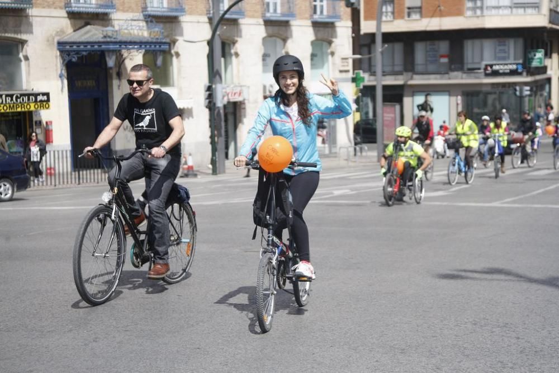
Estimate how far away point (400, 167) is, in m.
16.078
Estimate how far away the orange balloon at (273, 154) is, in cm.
621.1
